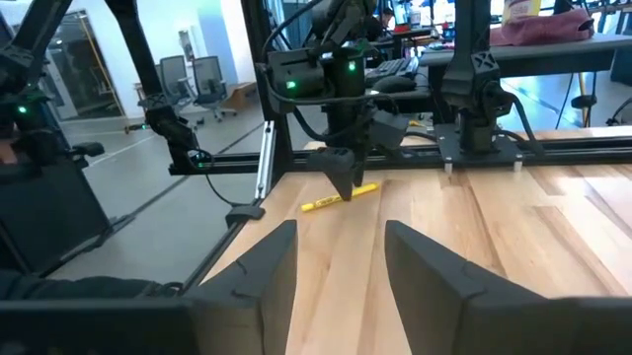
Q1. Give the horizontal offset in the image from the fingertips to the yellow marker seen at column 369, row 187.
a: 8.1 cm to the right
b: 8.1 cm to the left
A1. a

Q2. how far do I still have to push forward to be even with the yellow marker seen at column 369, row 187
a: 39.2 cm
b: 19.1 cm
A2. a

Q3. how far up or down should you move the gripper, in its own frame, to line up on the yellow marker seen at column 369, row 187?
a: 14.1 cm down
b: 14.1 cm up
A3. a

